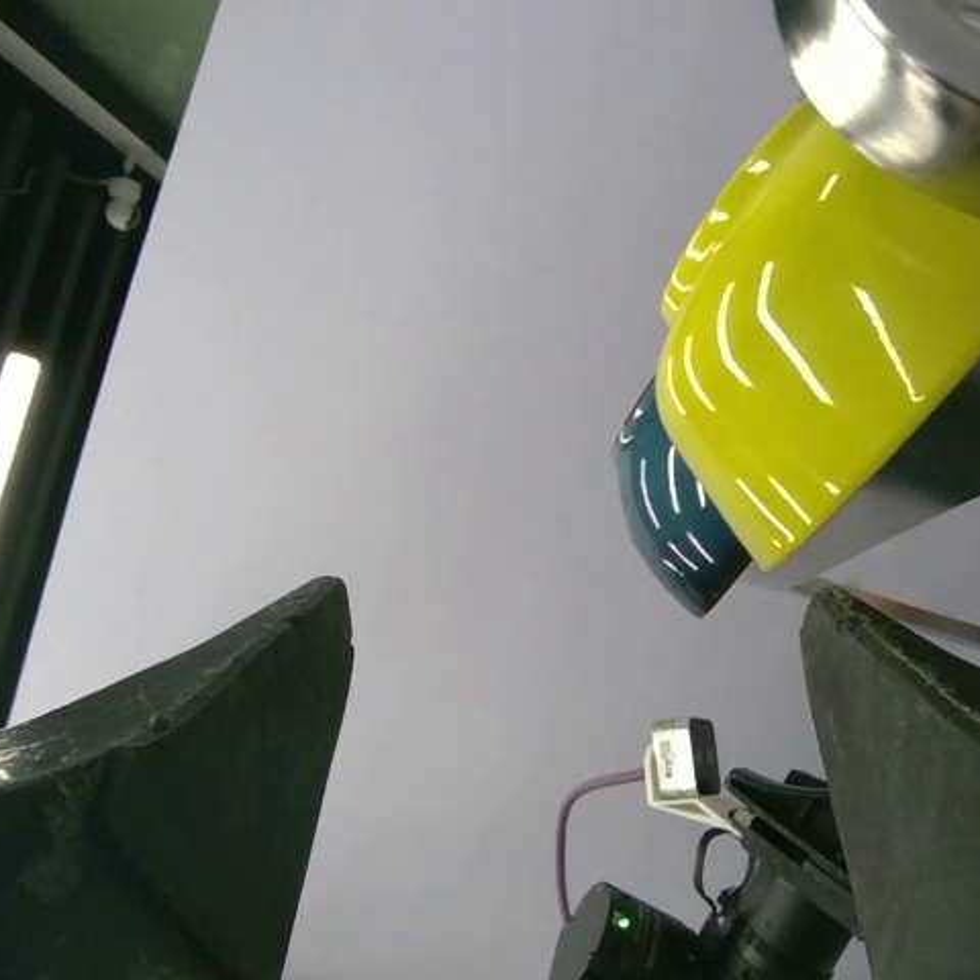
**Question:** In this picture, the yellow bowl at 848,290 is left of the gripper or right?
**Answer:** Right.

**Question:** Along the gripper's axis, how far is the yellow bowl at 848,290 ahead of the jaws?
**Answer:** ~3.2 centimetres.

